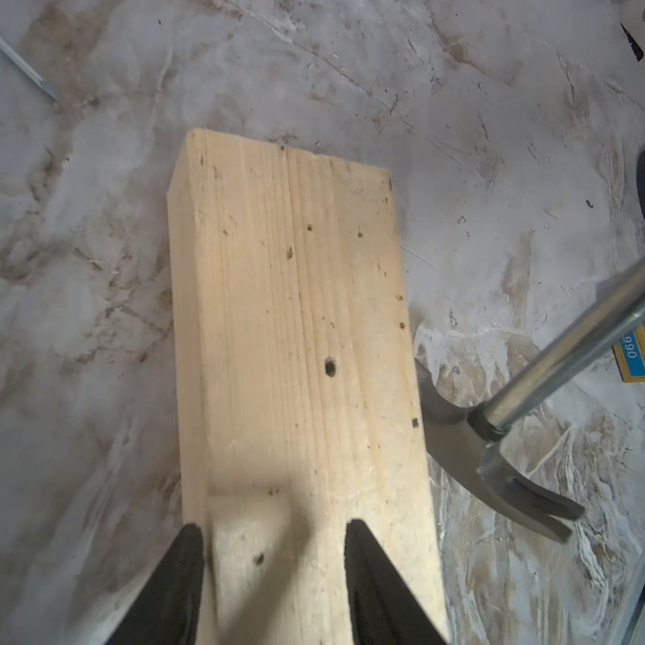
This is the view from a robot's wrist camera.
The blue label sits 29.8 centimeters from the gripper's fingertips.
